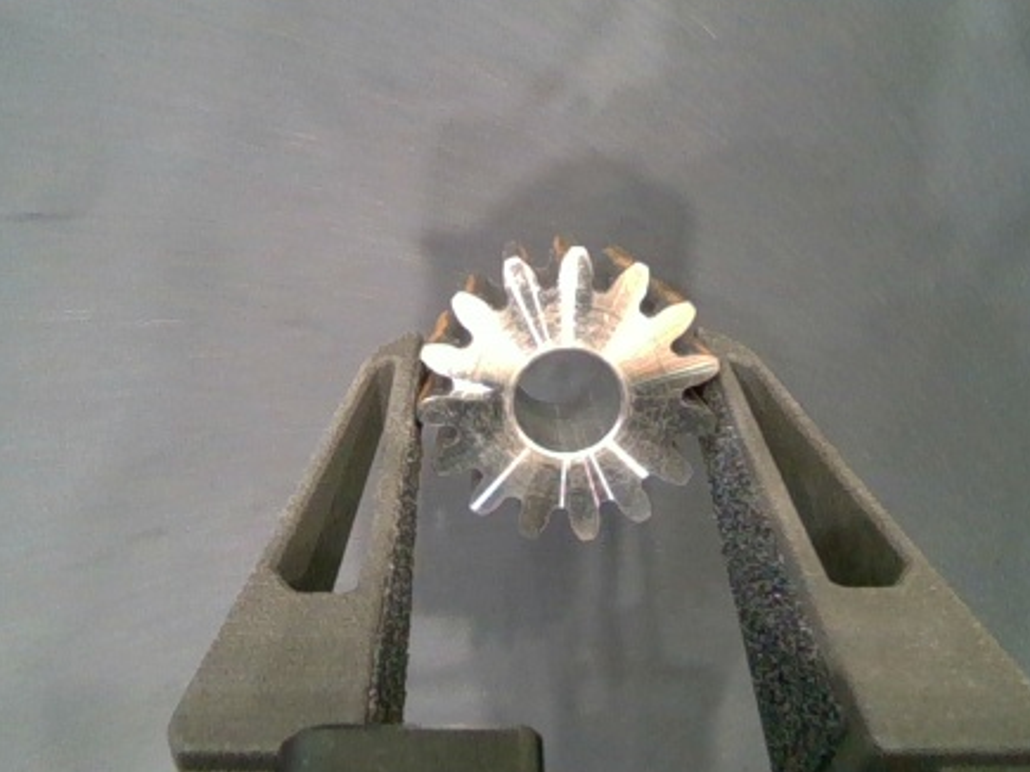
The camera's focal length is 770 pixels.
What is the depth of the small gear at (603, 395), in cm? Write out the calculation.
Real size ~ 3.7 cm
Opposite edges: (433, 375), (704, 407)
Apparent size = sqrt((704 - 433)**2 + (407 - 375)**2) = 273 px
Depth = focal length * real size / apparent size = 770 * 3.7 / 273 = 10.4 cm
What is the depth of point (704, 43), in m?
0.160
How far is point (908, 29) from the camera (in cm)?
15.7
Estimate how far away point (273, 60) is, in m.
0.168
